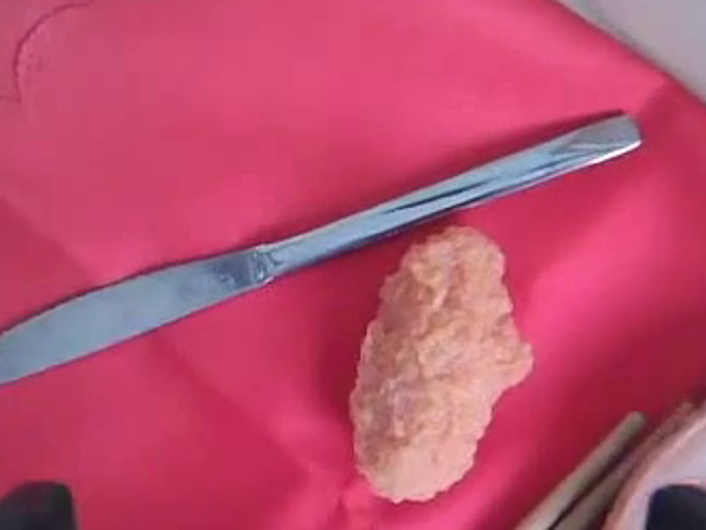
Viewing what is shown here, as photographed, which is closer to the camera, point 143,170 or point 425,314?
point 425,314

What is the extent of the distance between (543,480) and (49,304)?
15.1 cm

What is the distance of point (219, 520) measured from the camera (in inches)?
11.39

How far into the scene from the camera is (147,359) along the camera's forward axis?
0.303 metres

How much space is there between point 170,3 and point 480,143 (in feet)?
0.327

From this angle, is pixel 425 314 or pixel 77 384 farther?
pixel 77 384

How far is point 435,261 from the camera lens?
0.886ft

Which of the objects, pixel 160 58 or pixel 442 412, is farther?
pixel 160 58

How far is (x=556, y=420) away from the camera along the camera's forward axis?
0.275 m

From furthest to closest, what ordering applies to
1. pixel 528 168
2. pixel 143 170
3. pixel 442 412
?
pixel 143 170, pixel 528 168, pixel 442 412

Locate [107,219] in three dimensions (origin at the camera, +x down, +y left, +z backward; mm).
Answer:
(-13, 73, -309)

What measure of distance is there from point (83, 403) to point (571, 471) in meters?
0.140

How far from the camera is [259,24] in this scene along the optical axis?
0.990ft

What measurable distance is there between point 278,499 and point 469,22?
5.60 inches

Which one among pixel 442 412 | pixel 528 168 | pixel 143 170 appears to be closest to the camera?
pixel 442 412

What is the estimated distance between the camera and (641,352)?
0.896ft

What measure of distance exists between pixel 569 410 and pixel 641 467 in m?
0.025

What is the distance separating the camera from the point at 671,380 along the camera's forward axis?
269 mm

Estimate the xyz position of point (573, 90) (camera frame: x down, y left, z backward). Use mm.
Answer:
(-48, -60, -286)

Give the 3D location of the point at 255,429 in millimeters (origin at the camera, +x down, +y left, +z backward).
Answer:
(46, 27, -292)

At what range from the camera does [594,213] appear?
0.282 meters

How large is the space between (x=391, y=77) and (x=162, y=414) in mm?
116

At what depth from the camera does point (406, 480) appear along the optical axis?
261mm
